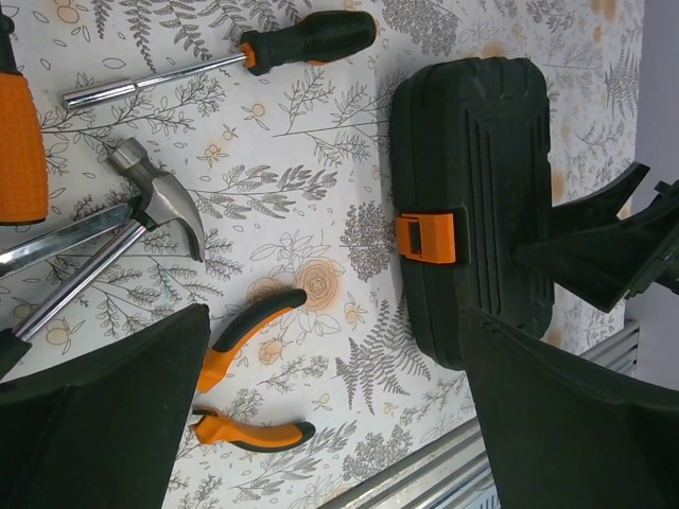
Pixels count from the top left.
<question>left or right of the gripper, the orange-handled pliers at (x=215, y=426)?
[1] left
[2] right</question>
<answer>1</answer>
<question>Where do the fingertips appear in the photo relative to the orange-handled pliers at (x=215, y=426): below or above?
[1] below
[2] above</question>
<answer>2</answer>
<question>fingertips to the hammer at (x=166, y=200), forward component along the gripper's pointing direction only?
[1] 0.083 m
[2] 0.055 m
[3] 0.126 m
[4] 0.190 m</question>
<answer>1</answer>
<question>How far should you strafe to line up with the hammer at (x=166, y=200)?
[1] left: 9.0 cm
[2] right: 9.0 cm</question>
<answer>1</answer>
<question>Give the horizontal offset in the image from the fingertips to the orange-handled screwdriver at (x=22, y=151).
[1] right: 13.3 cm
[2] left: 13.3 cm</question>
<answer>2</answer>
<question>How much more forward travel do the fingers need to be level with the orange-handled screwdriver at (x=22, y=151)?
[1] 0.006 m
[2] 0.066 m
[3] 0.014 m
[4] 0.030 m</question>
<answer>2</answer>
